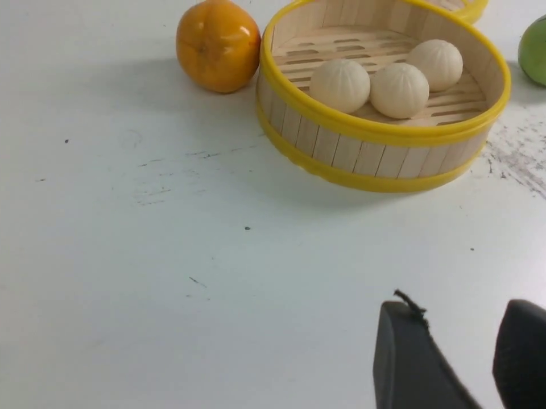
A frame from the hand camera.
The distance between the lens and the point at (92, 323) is 12.9 inches.
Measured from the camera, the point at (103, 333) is 12.7 inches away.
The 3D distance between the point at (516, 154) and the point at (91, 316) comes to 16.1 inches.
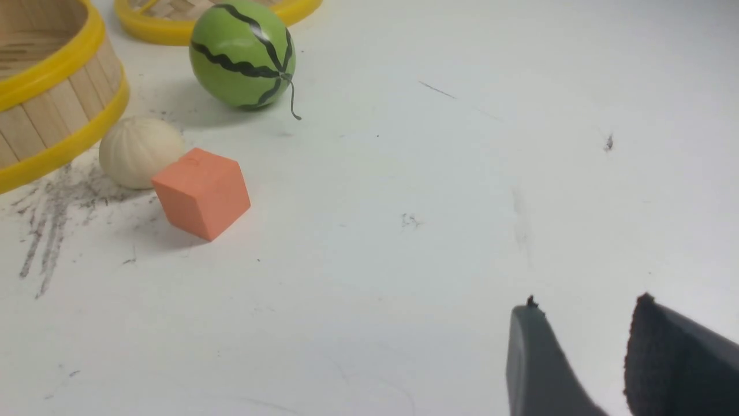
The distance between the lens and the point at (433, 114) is 15.5 inches.
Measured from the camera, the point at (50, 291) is 11.4 inches away.
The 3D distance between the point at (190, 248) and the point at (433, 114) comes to 7.8 inches.
